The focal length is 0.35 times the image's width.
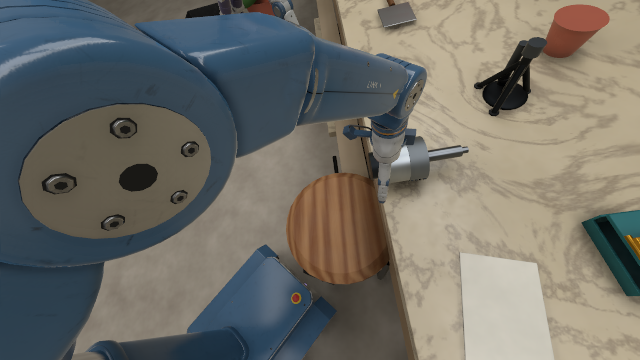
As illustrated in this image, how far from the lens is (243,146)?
143 mm

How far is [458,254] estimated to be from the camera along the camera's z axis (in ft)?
1.707

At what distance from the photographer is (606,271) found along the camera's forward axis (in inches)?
18.10

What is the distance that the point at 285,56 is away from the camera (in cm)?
13.2

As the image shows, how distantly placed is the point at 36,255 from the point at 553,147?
83.9 centimetres

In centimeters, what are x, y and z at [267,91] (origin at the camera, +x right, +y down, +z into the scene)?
(-2.9, -4.9, 13.5)

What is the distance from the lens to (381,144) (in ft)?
1.348

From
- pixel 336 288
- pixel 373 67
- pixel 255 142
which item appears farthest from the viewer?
pixel 336 288

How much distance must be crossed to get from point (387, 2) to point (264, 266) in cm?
128.7

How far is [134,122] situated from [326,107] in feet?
0.441

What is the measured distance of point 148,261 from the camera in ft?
5.394

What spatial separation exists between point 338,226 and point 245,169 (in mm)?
1221

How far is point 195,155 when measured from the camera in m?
0.108

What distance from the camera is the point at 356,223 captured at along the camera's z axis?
81.7cm

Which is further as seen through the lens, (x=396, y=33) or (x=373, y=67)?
(x=396, y=33)

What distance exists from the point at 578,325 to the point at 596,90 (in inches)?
23.35

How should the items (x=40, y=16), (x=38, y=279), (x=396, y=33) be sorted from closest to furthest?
1. (x=40, y=16)
2. (x=38, y=279)
3. (x=396, y=33)

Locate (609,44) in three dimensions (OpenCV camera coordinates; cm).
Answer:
(82.4, -38.6, 68.8)

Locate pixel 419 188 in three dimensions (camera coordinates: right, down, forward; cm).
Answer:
(24.8, 2.1, 60.3)

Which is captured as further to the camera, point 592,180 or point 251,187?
point 251,187

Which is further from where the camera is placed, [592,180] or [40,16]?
[592,180]

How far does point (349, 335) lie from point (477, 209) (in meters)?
1.016

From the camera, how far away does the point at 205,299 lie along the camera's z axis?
57.28 inches
